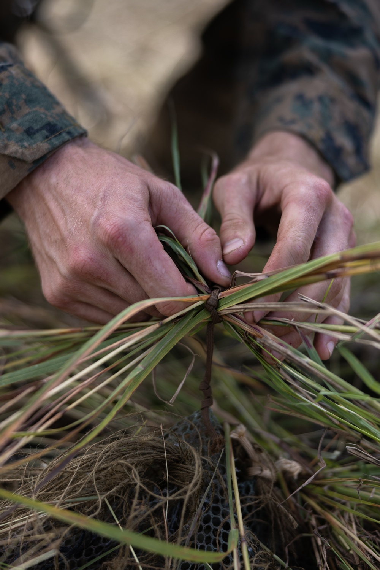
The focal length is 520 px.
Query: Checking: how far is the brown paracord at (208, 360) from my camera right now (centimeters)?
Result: Looks like 27.8 cm.
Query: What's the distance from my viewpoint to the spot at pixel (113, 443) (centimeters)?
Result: Depth: 25.6 cm.
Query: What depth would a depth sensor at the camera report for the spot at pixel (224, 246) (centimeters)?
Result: I'd estimate 30.4 cm.
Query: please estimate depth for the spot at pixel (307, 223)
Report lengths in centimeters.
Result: Close to 29.1 cm.
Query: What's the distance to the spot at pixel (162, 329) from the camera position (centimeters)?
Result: 28.1 cm from the camera.
